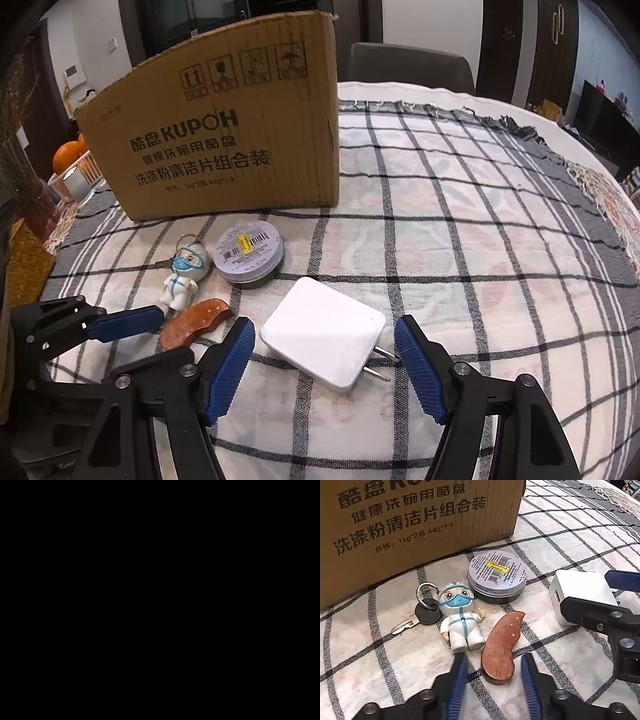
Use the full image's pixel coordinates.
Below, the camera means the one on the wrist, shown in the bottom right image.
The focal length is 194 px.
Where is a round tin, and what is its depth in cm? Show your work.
Pixel: (497, 577)
Edge pixels: (468, 570), (526, 577)
Size in the image = sqrt((526 - 468)^2 + (577 - 570)^2) = 58 px
True size: about 4.7 cm
Depth = focal length * true size / size in the image = 194 * 4.7 / 58 = 15.7 cm
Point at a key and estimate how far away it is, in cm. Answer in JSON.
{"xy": [416, 619], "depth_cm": 14.2}
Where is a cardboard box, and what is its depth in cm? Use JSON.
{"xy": [395, 499], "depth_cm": 11.0}
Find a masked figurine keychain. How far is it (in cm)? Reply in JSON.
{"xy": [460, 616], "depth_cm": 12.8}
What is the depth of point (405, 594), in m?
0.157
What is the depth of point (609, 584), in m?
0.165
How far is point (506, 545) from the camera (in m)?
0.208
